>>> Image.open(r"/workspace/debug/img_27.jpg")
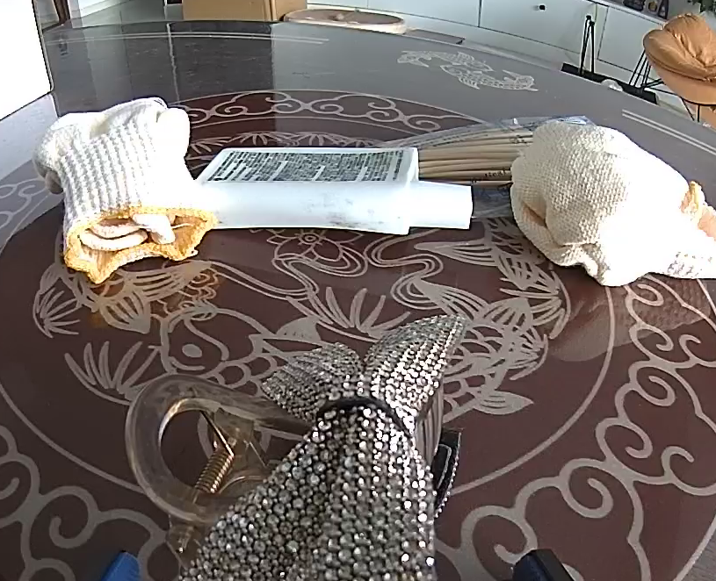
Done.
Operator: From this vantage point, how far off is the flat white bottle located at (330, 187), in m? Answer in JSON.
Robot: {"estimate_m": 0.192}
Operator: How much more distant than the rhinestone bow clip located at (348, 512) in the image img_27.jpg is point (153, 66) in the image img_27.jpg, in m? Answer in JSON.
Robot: {"estimate_m": 0.328}
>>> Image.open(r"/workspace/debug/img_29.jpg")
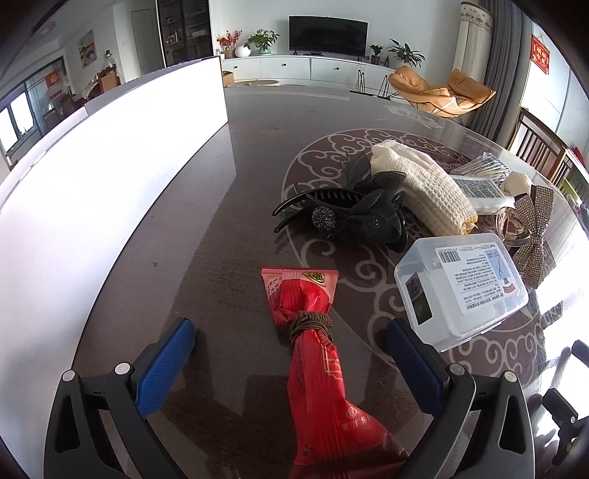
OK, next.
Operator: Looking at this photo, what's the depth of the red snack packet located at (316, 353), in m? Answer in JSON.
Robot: {"estimate_m": 0.069}
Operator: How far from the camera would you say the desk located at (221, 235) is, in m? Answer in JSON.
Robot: {"estimate_m": 0.143}
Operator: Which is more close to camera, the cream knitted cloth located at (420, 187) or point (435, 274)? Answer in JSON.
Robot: {"estimate": "point (435, 274)"}
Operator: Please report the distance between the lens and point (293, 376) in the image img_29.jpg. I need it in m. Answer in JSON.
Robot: {"estimate_m": 0.073}
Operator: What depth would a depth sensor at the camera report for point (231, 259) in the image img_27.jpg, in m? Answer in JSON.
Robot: {"estimate_m": 0.193}
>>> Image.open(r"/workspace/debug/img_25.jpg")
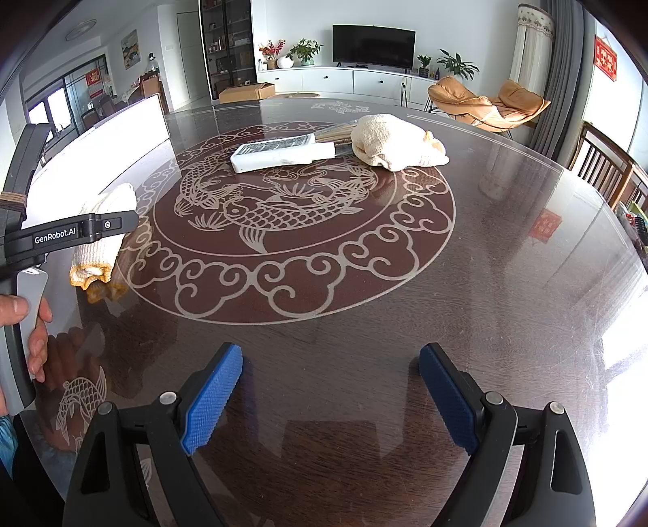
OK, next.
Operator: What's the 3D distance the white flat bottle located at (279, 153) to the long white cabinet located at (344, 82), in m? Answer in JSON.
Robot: {"estimate_m": 2.673}
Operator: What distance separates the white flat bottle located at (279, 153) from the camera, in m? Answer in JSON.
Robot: {"estimate_m": 0.212}
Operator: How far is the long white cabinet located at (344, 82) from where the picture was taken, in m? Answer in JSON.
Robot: {"estimate_m": 2.034}
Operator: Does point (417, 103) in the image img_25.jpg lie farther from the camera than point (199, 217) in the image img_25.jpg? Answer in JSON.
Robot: {"estimate": true}
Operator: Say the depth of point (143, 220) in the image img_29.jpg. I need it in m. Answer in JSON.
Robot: {"estimate_m": 0.155}
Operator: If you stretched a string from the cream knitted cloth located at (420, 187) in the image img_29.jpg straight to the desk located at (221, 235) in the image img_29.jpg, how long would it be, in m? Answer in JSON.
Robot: {"estimate_m": 0.133}
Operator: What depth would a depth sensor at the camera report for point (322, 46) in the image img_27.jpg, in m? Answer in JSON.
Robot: {"estimate_m": 0.432}
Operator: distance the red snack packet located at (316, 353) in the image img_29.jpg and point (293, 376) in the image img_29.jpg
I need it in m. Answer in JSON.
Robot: {"estimate_m": 0.014}
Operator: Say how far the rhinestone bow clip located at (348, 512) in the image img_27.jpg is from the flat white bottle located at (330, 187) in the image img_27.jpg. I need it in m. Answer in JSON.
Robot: {"estimate_m": 0.136}
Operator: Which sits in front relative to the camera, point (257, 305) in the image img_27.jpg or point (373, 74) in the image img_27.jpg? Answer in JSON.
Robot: {"estimate": "point (257, 305) in the image img_27.jpg"}
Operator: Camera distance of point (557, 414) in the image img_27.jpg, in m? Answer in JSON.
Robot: {"estimate_m": 0.146}
